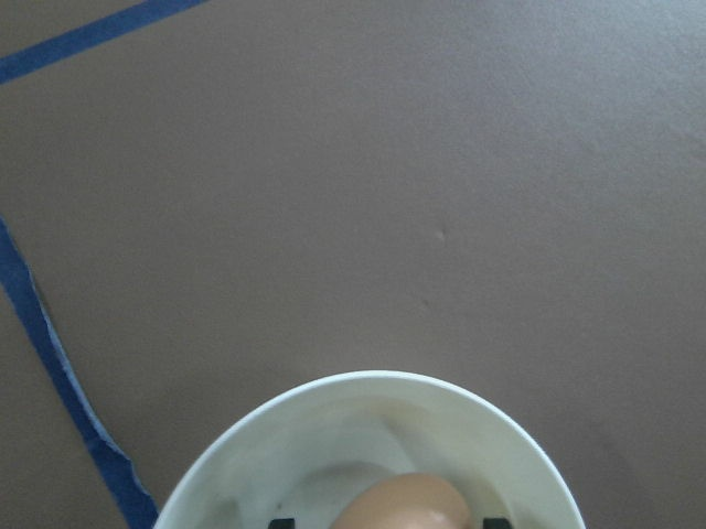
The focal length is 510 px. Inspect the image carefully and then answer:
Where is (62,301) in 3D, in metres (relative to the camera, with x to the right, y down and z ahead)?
(-0.100, 0.012, 0.177)

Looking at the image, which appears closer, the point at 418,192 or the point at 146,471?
the point at 146,471

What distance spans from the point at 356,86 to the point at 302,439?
5.41 inches

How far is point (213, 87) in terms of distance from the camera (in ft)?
0.654

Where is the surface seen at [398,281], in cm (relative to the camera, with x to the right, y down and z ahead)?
(1.7, 0.5, 19.3)

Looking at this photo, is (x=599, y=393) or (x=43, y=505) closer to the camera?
(x=43, y=505)

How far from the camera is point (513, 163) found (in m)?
0.210

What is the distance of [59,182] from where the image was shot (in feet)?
0.603

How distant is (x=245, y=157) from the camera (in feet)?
0.640

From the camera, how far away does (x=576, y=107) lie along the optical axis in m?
0.219

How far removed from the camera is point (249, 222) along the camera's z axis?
0.190 meters

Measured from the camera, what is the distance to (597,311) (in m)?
0.202

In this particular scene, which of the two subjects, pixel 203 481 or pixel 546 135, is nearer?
pixel 203 481

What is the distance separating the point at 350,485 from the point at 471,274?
8.9 centimetres

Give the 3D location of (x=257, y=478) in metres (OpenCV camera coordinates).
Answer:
(-0.032, 0.072, 0.174)

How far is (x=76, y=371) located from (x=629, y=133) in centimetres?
23.6

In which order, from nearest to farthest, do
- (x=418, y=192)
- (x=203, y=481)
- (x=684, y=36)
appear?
(x=203, y=481)
(x=418, y=192)
(x=684, y=36)

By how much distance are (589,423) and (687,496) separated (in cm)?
4.5

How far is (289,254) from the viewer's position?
0.624ft

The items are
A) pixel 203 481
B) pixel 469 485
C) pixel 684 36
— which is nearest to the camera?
pixel 203 481

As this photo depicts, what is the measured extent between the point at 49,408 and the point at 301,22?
173 mm

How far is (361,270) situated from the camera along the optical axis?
0.631ft

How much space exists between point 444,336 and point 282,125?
10.2 centimetres
